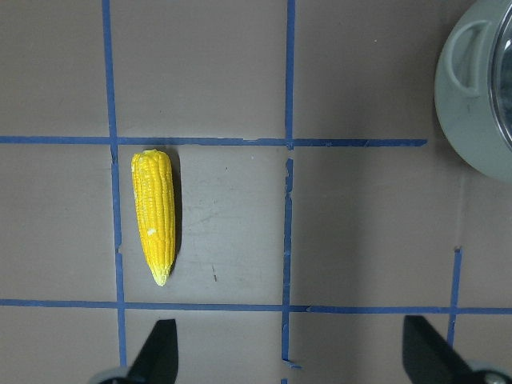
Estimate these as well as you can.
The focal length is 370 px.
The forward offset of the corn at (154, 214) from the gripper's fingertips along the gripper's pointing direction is 31.8 cm.
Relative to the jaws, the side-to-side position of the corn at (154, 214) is 14.6 cm left.
